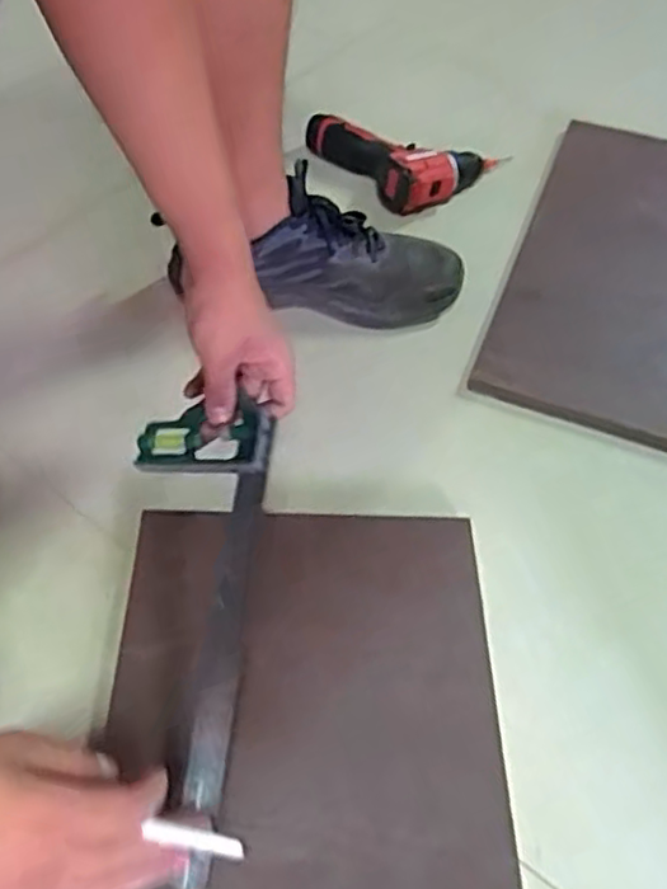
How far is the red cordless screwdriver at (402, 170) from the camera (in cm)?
98.0
